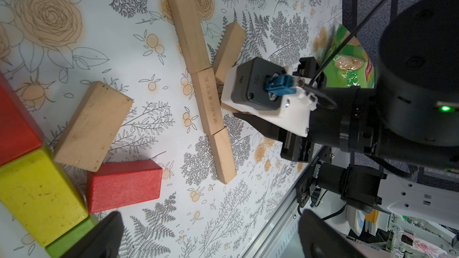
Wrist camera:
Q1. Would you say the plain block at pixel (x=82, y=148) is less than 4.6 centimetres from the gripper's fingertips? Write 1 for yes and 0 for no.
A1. 0

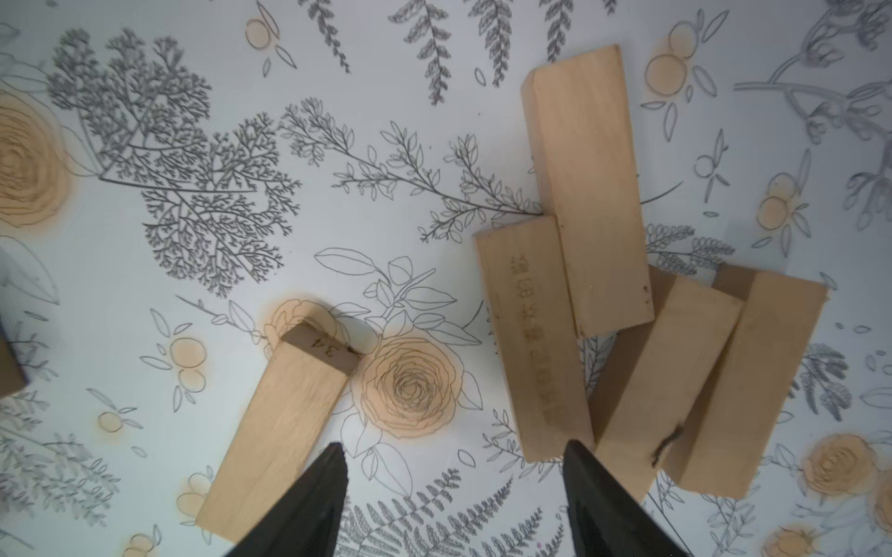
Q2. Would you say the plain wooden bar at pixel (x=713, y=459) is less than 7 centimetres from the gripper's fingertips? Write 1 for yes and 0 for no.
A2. 0

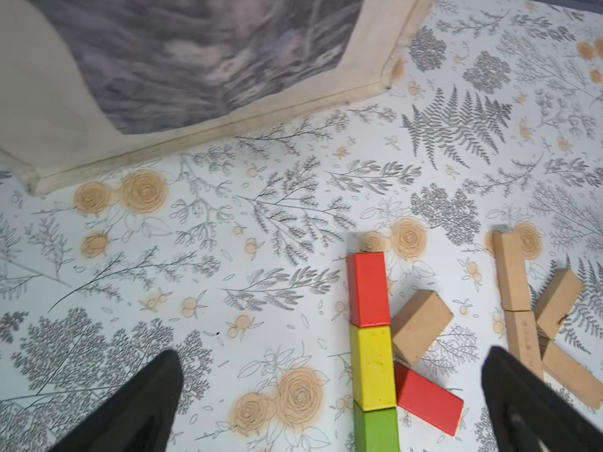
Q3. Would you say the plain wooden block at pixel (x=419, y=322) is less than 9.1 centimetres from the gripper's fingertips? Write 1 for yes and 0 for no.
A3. 0

